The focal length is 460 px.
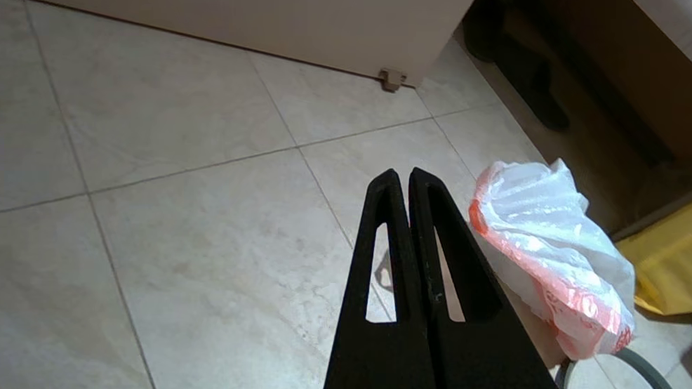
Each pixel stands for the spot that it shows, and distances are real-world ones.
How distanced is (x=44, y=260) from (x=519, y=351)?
583mm

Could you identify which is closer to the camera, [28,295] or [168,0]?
[28,295]

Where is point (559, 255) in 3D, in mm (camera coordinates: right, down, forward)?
(239, 68, 505)

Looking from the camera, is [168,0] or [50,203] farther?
[168,0]

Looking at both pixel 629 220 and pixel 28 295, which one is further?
pixel 629 220

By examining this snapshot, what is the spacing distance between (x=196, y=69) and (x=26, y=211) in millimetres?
326

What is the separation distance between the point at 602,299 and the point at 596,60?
2.425ft

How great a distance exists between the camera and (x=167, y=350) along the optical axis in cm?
51.8

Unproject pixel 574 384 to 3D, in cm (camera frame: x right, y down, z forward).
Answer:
(33.3, 27.8, 64.9)

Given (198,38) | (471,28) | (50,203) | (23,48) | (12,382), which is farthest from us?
(471,28)

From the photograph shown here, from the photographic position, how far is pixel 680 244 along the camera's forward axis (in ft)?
2.229

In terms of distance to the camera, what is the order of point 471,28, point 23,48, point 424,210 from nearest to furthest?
1. point 424,210
2. point 23,48
3. point 471,28

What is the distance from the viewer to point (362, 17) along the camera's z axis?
742 millimetres

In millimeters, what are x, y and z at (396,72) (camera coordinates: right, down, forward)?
(90, -222, 838)

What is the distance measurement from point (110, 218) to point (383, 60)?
1.662ft

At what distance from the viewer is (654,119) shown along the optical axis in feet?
3.162

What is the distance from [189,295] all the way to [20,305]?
16.9 centimetres

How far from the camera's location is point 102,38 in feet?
2.341

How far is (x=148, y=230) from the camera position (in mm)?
582

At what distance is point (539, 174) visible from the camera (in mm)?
546

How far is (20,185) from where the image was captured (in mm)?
558

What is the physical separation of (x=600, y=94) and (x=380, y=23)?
0.589 m

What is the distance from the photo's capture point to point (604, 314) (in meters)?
0.502
